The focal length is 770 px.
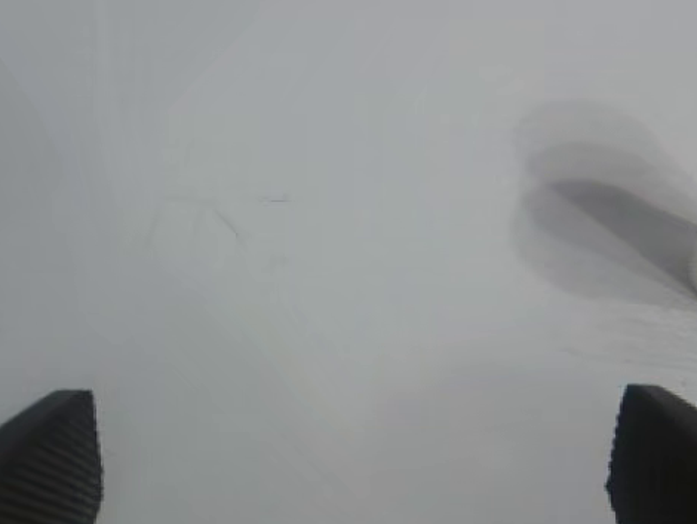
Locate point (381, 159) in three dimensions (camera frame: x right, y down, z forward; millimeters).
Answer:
(22, -67, 500)

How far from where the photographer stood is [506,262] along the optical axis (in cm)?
45.3

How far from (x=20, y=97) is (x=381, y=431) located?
338 mm

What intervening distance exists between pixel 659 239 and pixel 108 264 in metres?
0.327

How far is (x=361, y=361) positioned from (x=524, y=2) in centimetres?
34.9

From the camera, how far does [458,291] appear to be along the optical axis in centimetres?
43.9

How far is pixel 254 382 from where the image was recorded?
40.2cm

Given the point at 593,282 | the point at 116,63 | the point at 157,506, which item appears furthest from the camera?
the point at 116,63

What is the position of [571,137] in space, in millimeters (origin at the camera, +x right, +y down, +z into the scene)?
(151, -84, 515)

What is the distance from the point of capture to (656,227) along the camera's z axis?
0.469 metres

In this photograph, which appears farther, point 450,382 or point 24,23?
point 24,23

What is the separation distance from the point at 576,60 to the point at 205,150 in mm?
279

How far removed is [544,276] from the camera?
44.6 centimetres

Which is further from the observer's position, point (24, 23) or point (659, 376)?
point (24, 23)

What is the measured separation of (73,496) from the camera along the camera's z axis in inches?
4.50

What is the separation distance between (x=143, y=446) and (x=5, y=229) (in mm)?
168

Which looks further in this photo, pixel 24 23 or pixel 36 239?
pixel 24 23

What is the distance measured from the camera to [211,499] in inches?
14.42

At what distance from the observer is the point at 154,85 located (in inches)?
21.11

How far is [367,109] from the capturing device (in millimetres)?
527

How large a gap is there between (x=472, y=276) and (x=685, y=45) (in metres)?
0.284

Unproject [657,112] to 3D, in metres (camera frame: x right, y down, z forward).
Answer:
(0.216, -0.104, 0.532)

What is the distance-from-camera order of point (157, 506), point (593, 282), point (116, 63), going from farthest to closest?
point (116, 63)
point (593, 282)
point (157, 506)
